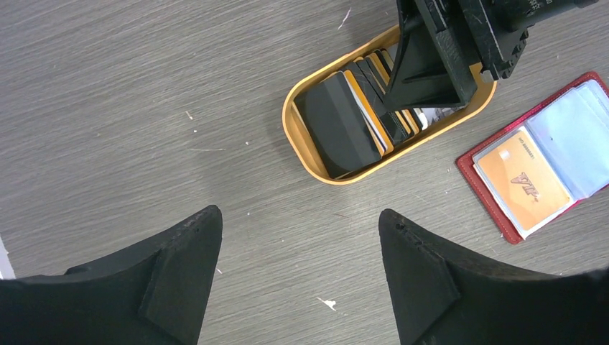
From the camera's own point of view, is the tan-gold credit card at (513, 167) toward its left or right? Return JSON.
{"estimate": "right"}

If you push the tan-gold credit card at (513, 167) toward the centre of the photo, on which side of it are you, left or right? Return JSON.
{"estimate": "right"}

